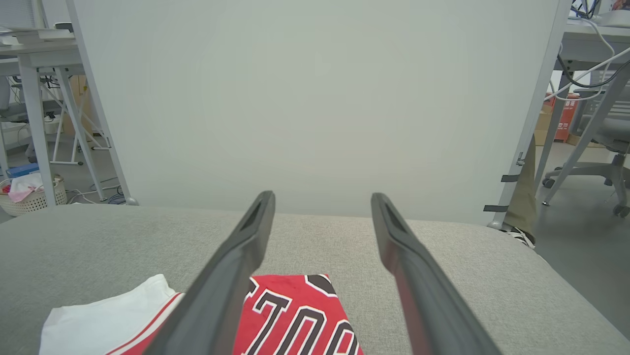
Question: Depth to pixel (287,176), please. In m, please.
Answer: 0.722 m

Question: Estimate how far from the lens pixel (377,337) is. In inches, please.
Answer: 10.0 in

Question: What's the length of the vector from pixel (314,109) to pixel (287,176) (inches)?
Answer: 8.4 in

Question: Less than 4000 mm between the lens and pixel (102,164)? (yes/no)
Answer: yes

